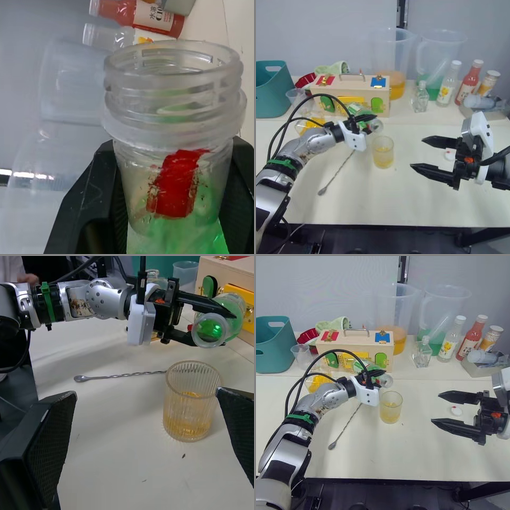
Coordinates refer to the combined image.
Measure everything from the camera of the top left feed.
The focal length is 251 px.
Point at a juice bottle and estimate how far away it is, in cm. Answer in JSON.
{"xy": [173, 149], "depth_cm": 5.9}
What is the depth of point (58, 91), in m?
0.44
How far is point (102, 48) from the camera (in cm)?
45.8
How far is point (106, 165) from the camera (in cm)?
7.1
